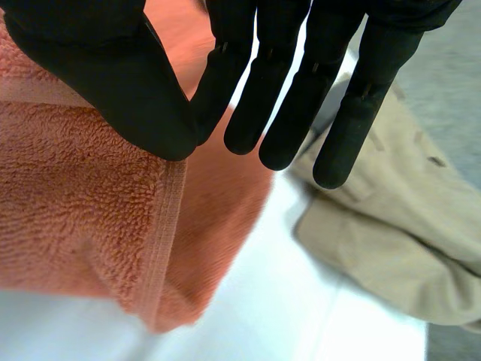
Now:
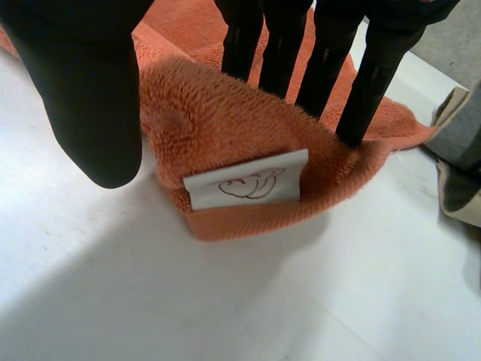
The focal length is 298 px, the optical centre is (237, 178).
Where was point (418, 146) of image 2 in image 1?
hidden
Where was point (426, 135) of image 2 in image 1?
hidden
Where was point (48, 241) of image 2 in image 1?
out of view
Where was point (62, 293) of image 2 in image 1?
out of view
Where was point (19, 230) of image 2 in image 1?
out of view
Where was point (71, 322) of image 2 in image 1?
out of view
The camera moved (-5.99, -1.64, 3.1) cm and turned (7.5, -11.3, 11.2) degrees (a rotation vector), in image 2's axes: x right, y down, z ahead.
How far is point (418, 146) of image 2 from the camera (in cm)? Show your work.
Same point in image 1: hidden, so can't triangulate
Depth ≈ 27.6 cm
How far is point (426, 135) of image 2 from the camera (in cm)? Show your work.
Same point in image 1: hidden, so can't triangulate
Depth ≈ 27.7 cm
